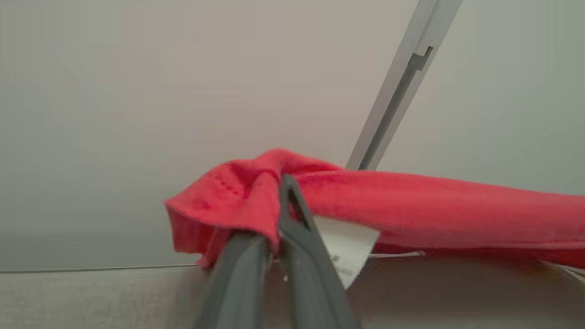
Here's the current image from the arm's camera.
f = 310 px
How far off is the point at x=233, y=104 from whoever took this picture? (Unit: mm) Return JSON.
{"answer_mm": 328}
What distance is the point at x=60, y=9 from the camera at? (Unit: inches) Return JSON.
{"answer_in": 8.9}
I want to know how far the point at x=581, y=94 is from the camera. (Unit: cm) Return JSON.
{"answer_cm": 50.6}
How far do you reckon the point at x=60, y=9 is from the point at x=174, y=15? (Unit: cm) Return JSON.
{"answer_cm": 9.0}
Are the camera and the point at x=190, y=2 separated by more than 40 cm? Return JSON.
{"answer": false}
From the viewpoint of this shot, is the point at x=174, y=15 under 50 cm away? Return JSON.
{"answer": true}
